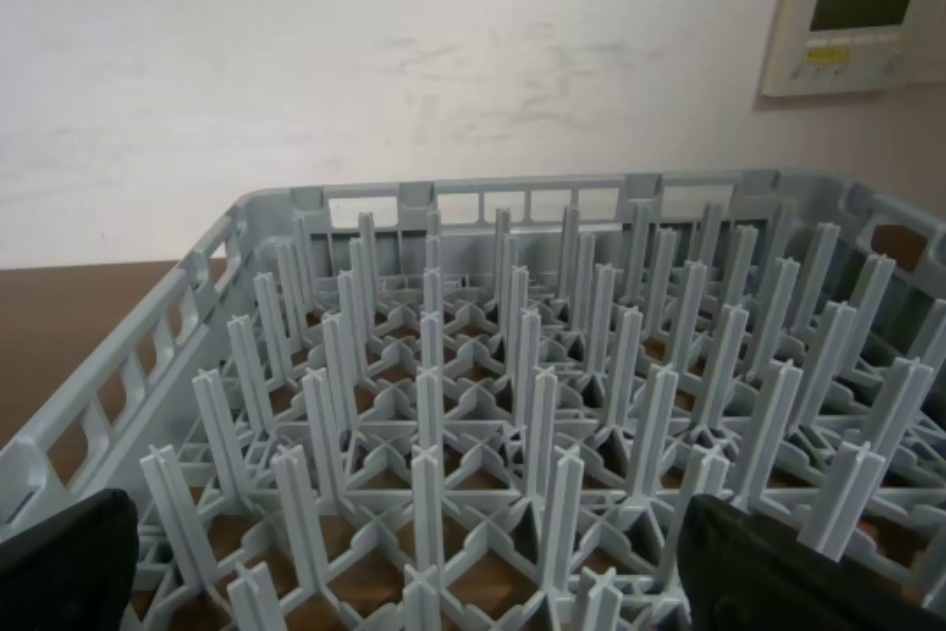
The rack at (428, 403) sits 269 millimeters from the camera.
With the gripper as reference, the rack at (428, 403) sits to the right.
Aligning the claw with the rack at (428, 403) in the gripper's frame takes 10 millimeters right and 79 millimeters down.
